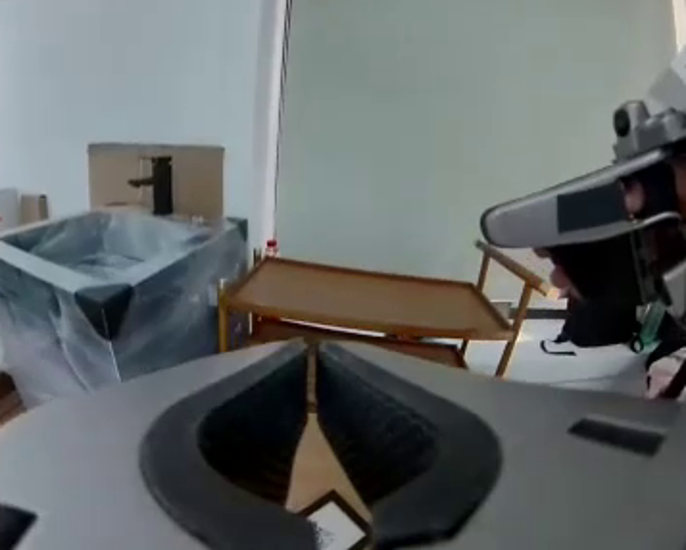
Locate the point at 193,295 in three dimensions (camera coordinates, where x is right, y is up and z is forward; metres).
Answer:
(-0.313, -0.054, 0.578)

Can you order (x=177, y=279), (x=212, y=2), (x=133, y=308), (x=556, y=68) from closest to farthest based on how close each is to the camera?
(x=133, y=308)
(x=177, y=279)
(x=212, y=2)
(x=556, y=68)

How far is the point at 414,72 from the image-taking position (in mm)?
806

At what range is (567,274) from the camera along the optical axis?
167mm

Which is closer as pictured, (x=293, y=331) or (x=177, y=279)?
(x=177, y=279)

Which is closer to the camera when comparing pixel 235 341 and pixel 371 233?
pixel 235 341

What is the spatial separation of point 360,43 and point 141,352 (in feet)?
3.467

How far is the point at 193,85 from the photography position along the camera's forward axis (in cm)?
68.2

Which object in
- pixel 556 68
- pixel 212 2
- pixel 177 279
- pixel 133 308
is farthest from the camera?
pixel 556 68

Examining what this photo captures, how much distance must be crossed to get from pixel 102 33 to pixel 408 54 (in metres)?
1.150

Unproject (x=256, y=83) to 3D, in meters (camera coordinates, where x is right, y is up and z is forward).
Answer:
(-0.242, 0.533, 0.674)

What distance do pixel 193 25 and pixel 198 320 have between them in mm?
869

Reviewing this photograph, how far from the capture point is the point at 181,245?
0.567m

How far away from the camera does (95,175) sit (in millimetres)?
830

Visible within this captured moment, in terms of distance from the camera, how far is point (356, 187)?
38.63 inches

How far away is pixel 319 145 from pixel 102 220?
76.8 centimetres

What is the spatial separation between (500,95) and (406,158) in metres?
0.410

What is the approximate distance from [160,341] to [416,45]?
110.4 cm

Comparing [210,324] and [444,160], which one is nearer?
[210,324]

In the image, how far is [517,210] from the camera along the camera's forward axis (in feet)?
0.473

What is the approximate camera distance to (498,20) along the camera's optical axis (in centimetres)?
70.3

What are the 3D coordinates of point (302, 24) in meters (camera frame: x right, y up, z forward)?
(-0.124, 0.853, 0.748)

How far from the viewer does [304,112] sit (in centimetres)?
88.2
